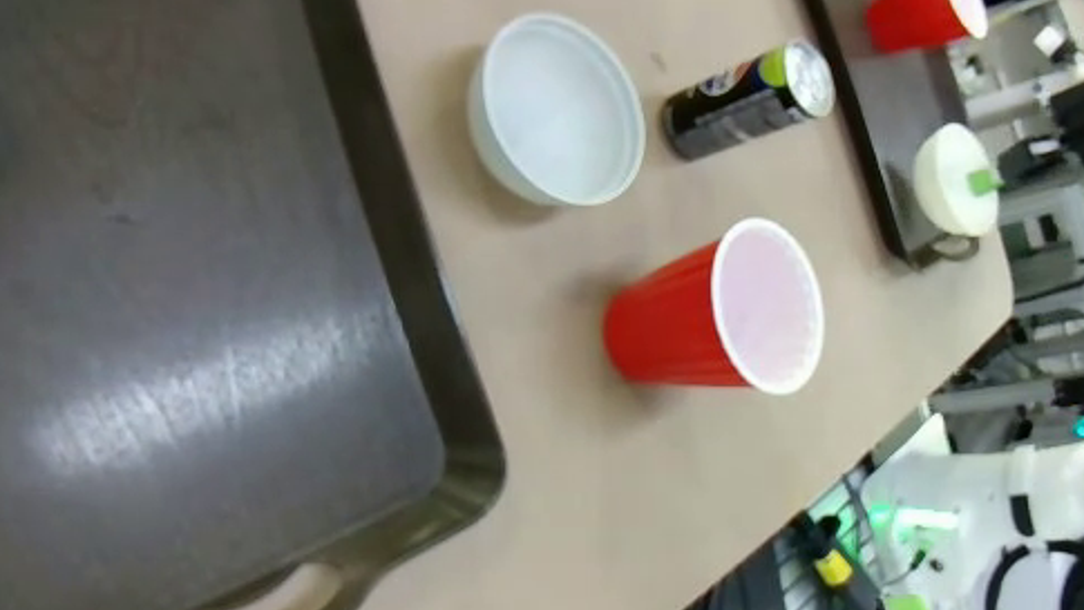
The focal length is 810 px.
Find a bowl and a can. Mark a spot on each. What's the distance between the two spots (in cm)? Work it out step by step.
Bowl: at (555, 106), depth ≈ 47.7 cm
Can: at (778, 90), depth ≈ 48.0 cm
Difference across the image ≈ 13.7 cm
Depth difference = 48.0 - 47.7 = 0.3 cm
Total distance = √(difference across the image² + depth difference²) = √(13.7² + 0.3²) = 13.7 cm
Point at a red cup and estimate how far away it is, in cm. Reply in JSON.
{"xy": [930, 10], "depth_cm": 74.9}
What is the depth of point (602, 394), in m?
0.488
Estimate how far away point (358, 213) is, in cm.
39.3
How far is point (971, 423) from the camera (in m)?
2.615
